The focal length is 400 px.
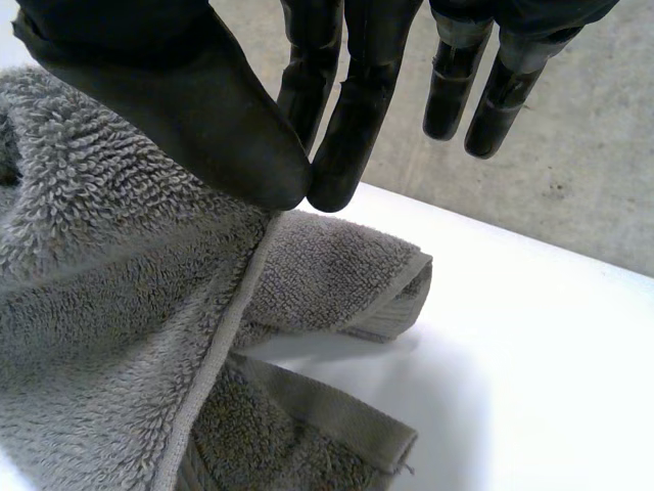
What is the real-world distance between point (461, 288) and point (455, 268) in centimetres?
4.5

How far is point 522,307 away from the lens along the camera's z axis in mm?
367

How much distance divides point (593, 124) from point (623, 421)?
39.4cm

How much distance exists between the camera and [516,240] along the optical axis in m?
0.540

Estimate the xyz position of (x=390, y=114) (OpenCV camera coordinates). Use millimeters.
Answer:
(107, -203, 636)

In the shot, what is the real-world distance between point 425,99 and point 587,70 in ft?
0.672

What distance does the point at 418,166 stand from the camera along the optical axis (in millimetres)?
634

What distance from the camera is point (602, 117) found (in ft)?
1.623

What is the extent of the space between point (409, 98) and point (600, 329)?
41.3cm

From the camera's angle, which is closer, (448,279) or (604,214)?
(448,279)

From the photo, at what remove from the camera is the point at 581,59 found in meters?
0.492

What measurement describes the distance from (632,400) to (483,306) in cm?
12.0

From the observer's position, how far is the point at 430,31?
22.68 inches

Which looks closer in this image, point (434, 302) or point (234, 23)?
point (434, 302)

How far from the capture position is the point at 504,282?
0.409m

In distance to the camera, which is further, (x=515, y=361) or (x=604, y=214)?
(x=604, y=214)

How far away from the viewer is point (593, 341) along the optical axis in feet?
1.096

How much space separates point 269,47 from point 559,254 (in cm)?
58.4

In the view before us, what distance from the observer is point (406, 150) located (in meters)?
0.638

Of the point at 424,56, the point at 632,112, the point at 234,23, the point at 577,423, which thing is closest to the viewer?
the point at 577,423

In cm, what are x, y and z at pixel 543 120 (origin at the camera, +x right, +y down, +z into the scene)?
(29.1, -16.2, 52.9)

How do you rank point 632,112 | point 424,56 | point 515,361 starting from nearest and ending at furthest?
point 515,361, point 632,112, point 424,56

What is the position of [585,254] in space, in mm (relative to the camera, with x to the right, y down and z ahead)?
(354, 16, 540)
